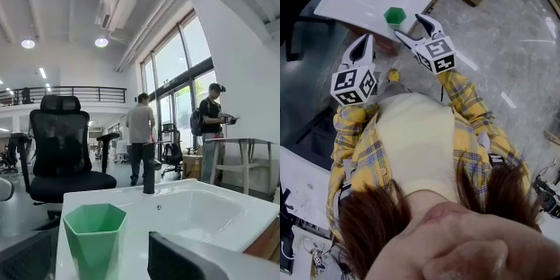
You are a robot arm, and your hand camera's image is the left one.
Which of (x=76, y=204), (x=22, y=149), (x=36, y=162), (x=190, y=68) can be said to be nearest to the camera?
(x=76, y=204)

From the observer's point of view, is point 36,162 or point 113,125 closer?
point 36,162

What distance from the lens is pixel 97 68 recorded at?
5.677m

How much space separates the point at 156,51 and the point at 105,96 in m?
2.748

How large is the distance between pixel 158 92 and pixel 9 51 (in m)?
6.354

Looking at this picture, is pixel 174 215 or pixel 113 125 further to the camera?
pixel 113 125

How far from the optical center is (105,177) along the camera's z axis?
31.42 inches

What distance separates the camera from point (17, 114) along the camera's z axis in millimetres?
4138

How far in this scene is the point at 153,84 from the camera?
5.106 meters

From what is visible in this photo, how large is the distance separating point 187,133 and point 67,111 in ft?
11.054

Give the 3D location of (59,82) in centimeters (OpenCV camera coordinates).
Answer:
(-320.3, -257.0, 498.2)

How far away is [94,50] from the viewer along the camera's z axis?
551.8cm

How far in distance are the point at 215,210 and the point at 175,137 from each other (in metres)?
2.472

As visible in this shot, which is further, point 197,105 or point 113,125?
point 113,125

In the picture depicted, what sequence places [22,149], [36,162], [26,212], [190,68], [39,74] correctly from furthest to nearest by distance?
[39,74] > [190,68] > [26,212] > [36,162] > [22,149]

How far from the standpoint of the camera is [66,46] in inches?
193.37

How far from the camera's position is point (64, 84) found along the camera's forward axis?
16.674 feet

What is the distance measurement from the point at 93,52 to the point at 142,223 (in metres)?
6.940

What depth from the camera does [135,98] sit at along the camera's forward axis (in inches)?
219.64

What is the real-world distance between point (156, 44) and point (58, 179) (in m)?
5.564

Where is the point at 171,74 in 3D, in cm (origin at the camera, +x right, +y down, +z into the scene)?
(103.9, -203.5, 426.0)

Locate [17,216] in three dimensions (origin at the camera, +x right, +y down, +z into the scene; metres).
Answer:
(-1.140, 0.714, 0.805)

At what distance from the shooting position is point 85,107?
5401 mm
